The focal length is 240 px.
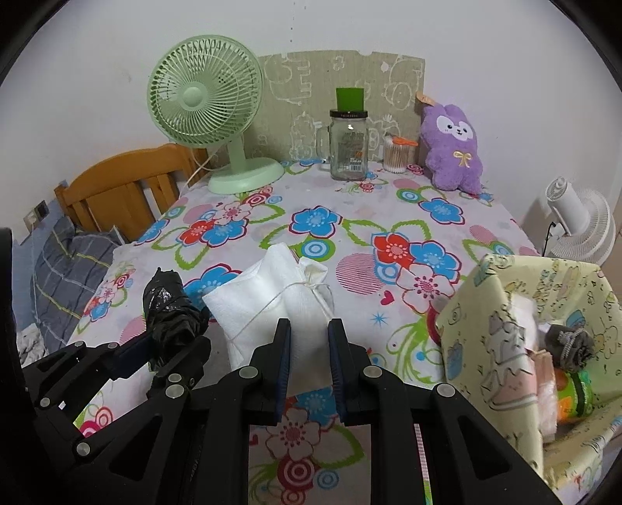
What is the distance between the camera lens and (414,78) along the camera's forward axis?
0.379 metres

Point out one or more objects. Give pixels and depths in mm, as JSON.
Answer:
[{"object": "pale yellow fabric bin", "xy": [502, 310], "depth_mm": 99}, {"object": "folded white cloth", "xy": [271, 299], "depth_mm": 131}]

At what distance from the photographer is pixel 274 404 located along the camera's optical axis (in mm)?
67

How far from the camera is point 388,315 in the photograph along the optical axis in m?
0.220

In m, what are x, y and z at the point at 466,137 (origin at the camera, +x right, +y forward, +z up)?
(0.328, 0.365, 0.269)

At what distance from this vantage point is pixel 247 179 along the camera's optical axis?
1.459 feet

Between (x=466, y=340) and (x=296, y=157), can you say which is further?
(x=296, y=157)

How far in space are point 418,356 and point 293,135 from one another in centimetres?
54.4

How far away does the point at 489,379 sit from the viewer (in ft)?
0.314

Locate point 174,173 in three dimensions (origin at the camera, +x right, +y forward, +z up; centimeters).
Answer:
(-40.6, 60.4, 28.2)

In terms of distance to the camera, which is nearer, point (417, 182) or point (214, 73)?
point (214, 73)

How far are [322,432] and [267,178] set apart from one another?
1.471 feet

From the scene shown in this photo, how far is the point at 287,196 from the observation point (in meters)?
0.413

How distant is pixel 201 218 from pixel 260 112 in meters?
0.317

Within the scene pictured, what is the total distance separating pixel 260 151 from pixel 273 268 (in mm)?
529

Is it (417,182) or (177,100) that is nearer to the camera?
(177,100)

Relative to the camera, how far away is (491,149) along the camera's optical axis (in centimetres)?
44.4

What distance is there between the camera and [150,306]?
0.157 m
